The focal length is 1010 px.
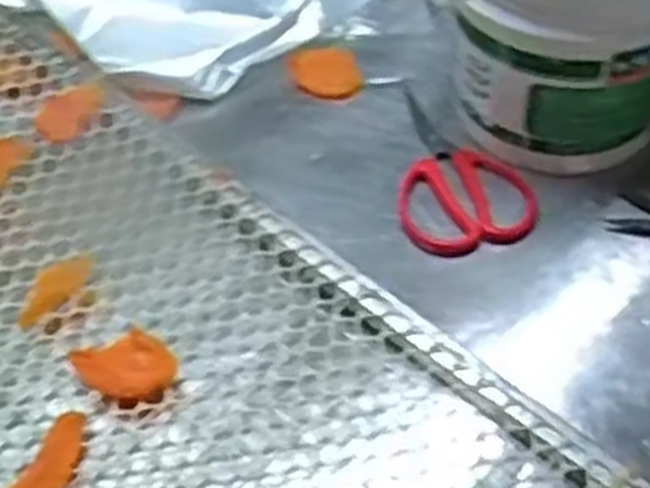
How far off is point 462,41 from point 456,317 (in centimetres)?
20.1

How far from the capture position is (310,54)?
82.6cm

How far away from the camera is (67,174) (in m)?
0.73

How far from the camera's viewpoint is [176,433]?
0.63m

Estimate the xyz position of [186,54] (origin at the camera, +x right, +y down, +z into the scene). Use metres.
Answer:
(-0.107, -0.148, 0.805)

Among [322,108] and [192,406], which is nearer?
[192,406]

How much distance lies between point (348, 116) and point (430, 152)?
0.07 m

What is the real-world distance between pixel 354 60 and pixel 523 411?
34.7cm

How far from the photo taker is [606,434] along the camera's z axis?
60.0cm

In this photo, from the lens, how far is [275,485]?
0.60 metres

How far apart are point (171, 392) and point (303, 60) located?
0.31 meters

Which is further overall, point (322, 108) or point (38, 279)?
point (322, 108)

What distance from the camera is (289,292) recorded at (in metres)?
0.67

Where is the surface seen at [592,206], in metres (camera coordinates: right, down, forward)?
(0.196, -0.027, 0.725)

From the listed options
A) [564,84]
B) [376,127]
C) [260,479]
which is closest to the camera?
[260,479]

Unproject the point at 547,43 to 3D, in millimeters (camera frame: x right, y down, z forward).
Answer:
(148, -134, 662)

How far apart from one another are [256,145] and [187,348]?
0.18m

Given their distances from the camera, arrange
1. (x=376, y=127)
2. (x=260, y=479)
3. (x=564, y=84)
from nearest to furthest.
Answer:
(x=260, y=479) < (x=564, y=84) < (x=376, y=127)

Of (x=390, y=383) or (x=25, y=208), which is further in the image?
(x=25, y=208)

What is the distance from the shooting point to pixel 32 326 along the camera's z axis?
26.22 inches

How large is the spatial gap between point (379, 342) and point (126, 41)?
0.35 m

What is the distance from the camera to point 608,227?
0.71 metres

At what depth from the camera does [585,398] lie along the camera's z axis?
623mm
